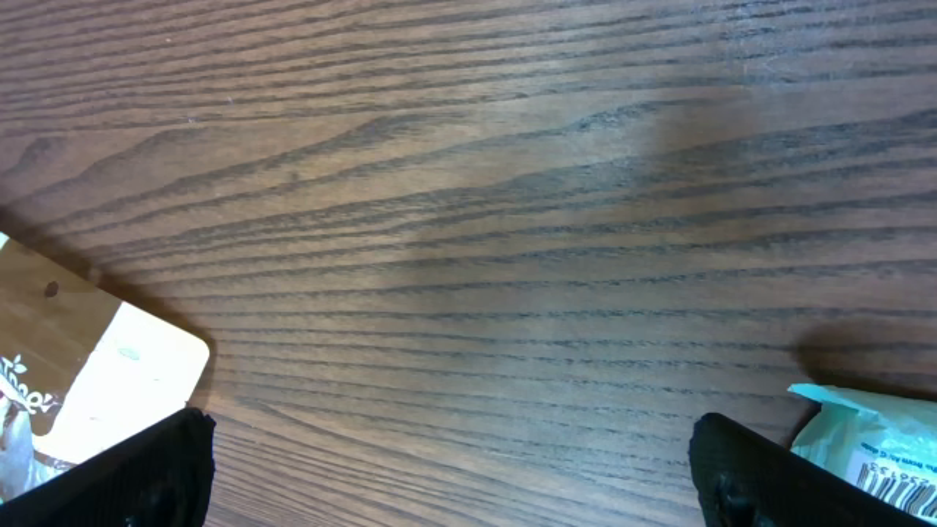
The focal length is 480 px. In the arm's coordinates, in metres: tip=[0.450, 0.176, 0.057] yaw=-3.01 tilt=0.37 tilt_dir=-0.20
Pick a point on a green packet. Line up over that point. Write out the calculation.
Green packet: at (867, 439)
Where the gripper would land: (532, 315)
Gap right in the image ≈ 0.083 m
Gap up in the image ≈ -0.009 m
Image right, in the arm's axes = (cos(yaw), sin(yaw)) = (cos(-3.01), sin(-3.01)) = (-0.991, -0.131)
Image up, in the arm's axes = (-sin(yaw), cos(yaw)) = (0.131, -0.991)
Move = gap right × image right + gap up × image up = 0.083 × (-0.991, -0.131) + (-0.009) × (0.131, -0.991) = (-0.083, -0.002) m
Goal = tip + move = (0.450, 0.176) + (-0.083, -0.002) = (0.367, 0.174) m
Distance to move = √((-0.083)² + (-0.002)²) = 0.083 m
Lined up to begin with (within 0.02 m)? 0.083 ≥ 0.02, so no
